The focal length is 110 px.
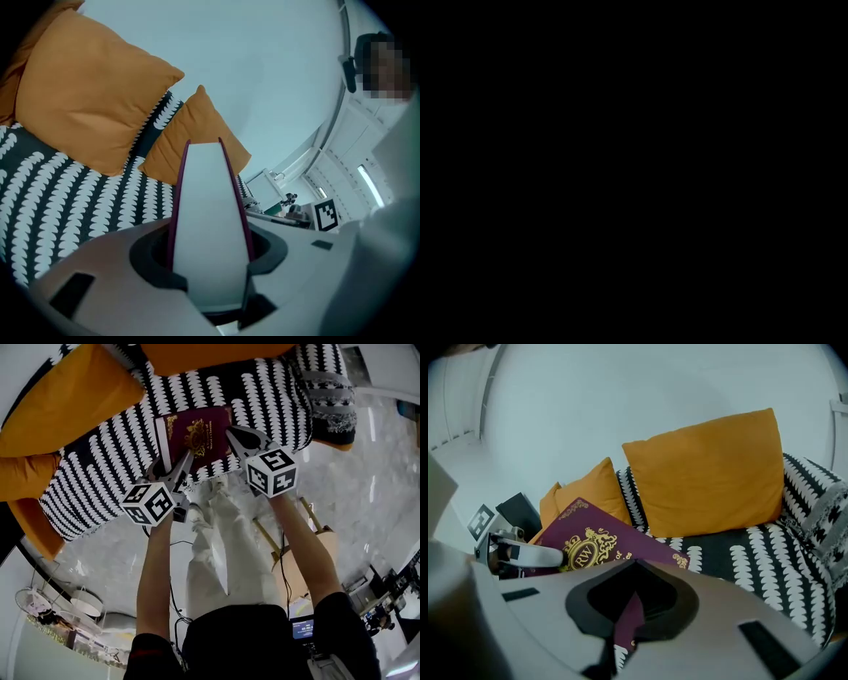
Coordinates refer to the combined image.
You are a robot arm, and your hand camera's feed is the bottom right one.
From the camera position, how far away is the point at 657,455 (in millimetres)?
283

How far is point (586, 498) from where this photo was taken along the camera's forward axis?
1.428 feet

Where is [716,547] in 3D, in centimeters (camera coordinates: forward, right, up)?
(28.1, 23.3, -10.8)

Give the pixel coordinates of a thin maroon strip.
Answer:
(628, 613)

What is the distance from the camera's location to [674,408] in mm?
314

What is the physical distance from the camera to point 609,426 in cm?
42.0

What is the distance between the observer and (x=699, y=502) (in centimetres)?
28.2

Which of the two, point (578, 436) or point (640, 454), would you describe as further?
point (578, 436)

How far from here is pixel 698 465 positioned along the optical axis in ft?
0.808

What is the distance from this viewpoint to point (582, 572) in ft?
0.235

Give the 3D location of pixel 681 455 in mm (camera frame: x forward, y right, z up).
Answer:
(256, 115, 148)

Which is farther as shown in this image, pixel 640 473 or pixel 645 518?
pixel 645 518

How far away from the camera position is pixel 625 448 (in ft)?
1.126

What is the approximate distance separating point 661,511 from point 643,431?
1.168ft

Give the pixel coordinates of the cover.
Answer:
[592,540]

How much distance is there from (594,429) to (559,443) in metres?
0.293

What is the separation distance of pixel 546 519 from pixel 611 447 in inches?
27.56

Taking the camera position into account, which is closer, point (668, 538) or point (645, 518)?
point (668, 538)

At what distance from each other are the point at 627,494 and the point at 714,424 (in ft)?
1.410
